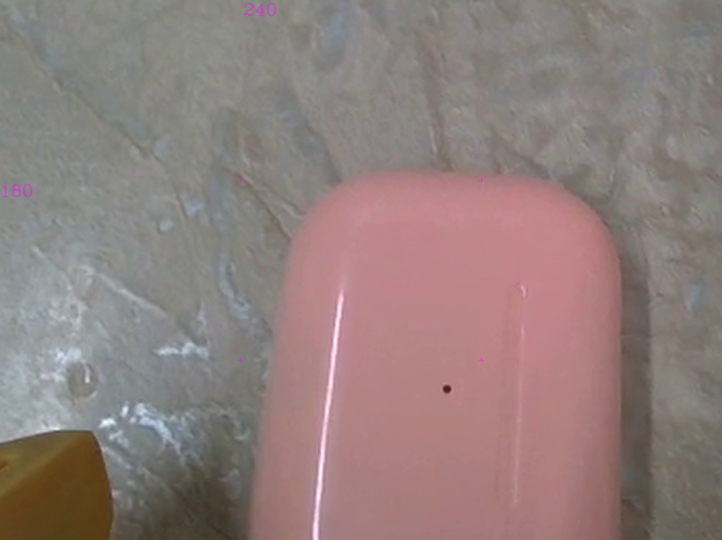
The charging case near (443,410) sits 0.10 meters from the camera.
